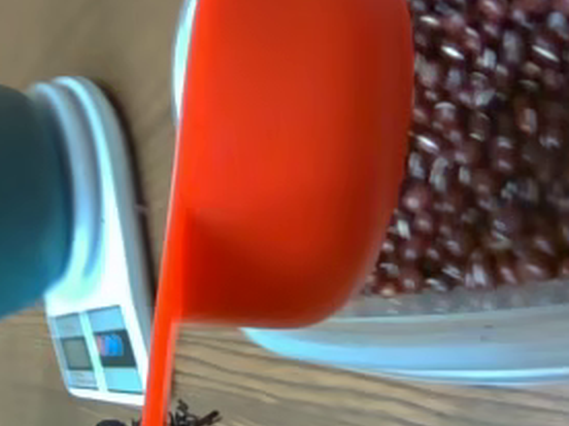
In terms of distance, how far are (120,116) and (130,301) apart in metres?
0.122

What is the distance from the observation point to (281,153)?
0.092 metres

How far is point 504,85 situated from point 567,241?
0.041 metres

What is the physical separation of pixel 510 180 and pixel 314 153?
8.8cm

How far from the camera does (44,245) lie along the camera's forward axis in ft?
1.216

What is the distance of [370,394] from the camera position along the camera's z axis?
26.0 cm

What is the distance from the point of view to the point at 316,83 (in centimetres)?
9.4

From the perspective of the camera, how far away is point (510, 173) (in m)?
0.168

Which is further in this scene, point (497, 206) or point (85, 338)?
point (85, 338)

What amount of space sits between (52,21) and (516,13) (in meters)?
0.428

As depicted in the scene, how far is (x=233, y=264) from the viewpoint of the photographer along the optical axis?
93mm

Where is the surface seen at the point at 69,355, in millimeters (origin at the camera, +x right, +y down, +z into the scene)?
(-159, 105, 476)

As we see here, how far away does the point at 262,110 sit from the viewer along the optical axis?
0.092m

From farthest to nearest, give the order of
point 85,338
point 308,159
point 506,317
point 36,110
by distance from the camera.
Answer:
point 85,338, point 36,110, point 506,317, point 308,159

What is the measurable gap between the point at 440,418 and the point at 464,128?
0.108 m

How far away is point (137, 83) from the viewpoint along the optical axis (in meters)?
0.397

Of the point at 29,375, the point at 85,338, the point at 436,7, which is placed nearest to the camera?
the point at 436,7

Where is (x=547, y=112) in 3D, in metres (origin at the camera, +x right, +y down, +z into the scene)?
(0.058, -0.023, 0.164)

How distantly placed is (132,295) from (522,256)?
25.9 cm

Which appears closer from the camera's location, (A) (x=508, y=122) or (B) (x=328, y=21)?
(B) (x=328, y=21)

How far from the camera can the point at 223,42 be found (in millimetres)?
91

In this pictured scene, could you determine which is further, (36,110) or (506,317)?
(36,110)

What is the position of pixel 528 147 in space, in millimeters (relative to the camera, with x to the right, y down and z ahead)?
(55, -15, 166)
